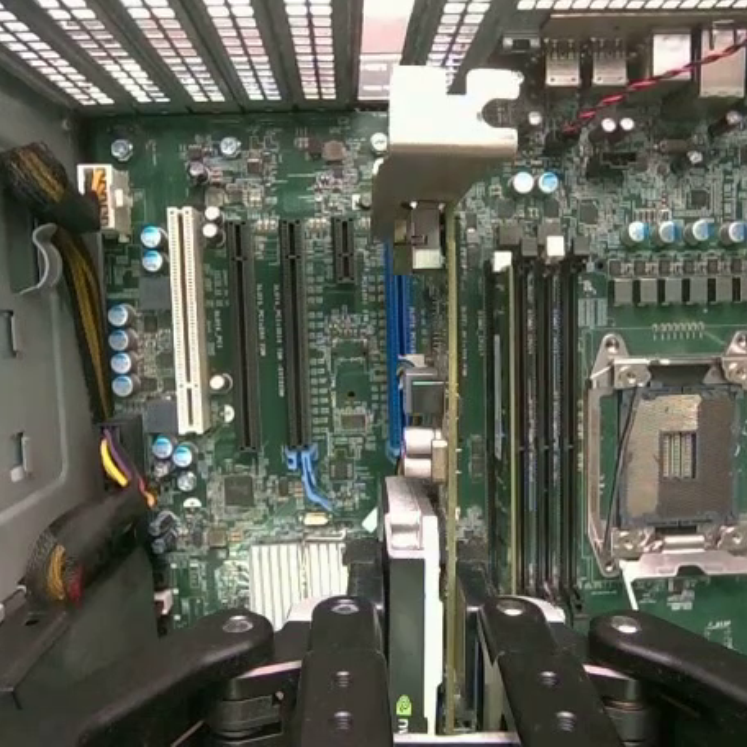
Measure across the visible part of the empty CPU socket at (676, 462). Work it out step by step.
Actual span ≈ 8.1 cm
Edge pixels: (674, 354), (679, 547)
Span in the image = √((679 − 674)² + (547 − 354)²) = 193 px
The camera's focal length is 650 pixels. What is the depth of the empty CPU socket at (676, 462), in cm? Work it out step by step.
Depth = focal length × actual span / span in the image = 650 × 8.1 / 193 = 27.3 cm
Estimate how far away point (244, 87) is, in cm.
22.4
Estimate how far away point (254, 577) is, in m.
0.26
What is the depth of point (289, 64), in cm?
20.5
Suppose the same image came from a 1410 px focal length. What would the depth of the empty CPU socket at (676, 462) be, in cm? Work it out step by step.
Depth = focal length × actual span / span in the image = 1410 × 8.1 / 193 = 59.2 cm
